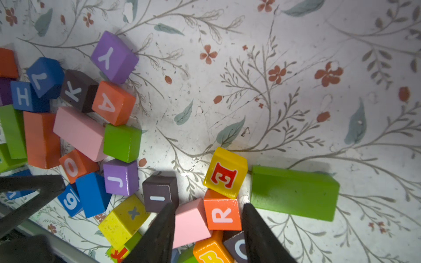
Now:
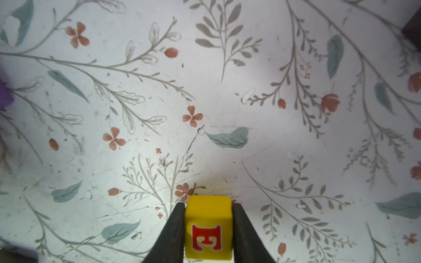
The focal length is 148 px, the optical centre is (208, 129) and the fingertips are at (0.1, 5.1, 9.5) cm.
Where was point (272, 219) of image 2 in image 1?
[380, 65]
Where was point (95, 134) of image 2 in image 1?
[194, 58]
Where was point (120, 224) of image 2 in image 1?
[230, 126]
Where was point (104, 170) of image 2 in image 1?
[206, 84]
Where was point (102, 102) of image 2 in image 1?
[193, 29]
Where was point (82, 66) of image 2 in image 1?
[174, 10]
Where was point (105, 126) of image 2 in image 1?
[199, 47]
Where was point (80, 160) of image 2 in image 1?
[188, 84]
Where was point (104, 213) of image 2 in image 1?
[214, 121]
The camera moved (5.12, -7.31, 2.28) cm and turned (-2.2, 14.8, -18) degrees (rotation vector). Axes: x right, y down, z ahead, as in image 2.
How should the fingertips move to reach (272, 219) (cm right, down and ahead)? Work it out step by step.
Match in image 1: (380, 65)
Lens distortion: small, but non-square pixels can throw off triangulation
Estimated depth ≈ 10.8 cm
Right of the camera ≈ 4.7 cm
Down from the camera ≈ 6.2 cm
From the fingertips = (right, down, depth) − fingertips = (4.7, 6.2, 10.8) − (0.1, 5.1, 9.5) = (4.6, 1.1, 1.3) cm
Between the fingers? maybe
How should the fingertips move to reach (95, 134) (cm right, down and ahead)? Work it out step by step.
Match in image 1: (194, 58)
Lens distortion: small
Corrected for the turn = (194, 58) rotated by (2.2, -14.8, 18) degrees = (179, 41)
Disparity in y = 41 − 134 = -93 px
Pixels from centre = 41 − 129 = -88 px
Depth = (focal length × move down − pixels from centre × move ahead) ÷ disparity = (148 × (-7.31) − (-88) × 2.28) ÷ (-93) = (-1081.88 − (-200.64)) ÷ (-93) = -881.24 ÷ (-93) = 9.5 cm
Right of the camera = (x − centre x) × depth ÷ focal length = (95 − 208) × 9.5 ÷ 148 = -7.3 cm
Down from the camera = (y − centre y) × depth ÷ focal length = (134 − 129) × 9.5 ÷ 148 = 0.3 cm
From the fingertips = (right, down, depth) − fingertips = (-7.3, 0.3, 9.5) − (0.1, 5.1, 9.5) = (-7.4, -4.8, 0.0) cm
Between the fingers? no
